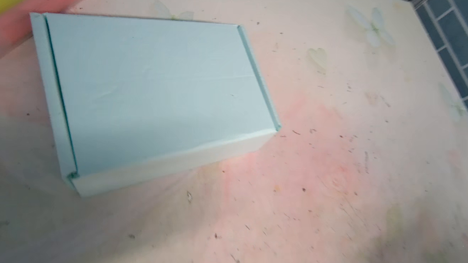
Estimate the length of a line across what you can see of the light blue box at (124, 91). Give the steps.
Actual size ≈ 15.3 cm
Opposite edges: (48, 107), (256, 65)
Size in the image = √((256 - 48)² + (107 - 65)²) = 212 px
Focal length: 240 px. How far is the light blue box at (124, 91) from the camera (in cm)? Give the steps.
Distance = focal length × actual size / size in the image = 240 × 15.3 / 212 = 17.3 cm
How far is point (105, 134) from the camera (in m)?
0.144
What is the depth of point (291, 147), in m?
0.260
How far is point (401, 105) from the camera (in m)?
0.392
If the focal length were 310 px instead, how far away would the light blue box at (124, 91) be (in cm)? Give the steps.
Distance = focal length × actual size / size in the image = 310 × 15.3 / 212 = 22.4 cm
